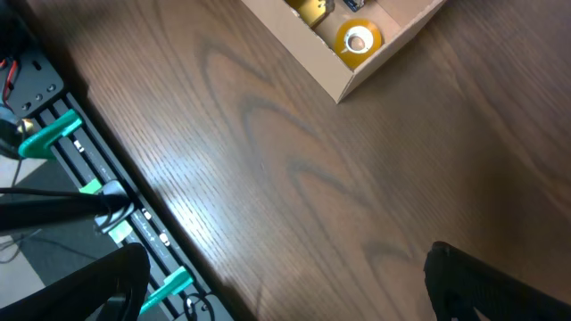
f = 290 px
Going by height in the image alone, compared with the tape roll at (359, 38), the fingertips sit lower.
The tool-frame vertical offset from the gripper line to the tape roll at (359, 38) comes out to 5.8cm up.
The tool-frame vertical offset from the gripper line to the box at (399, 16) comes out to 8.5cm up.
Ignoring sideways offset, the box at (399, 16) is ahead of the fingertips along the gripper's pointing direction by 34.2cm.
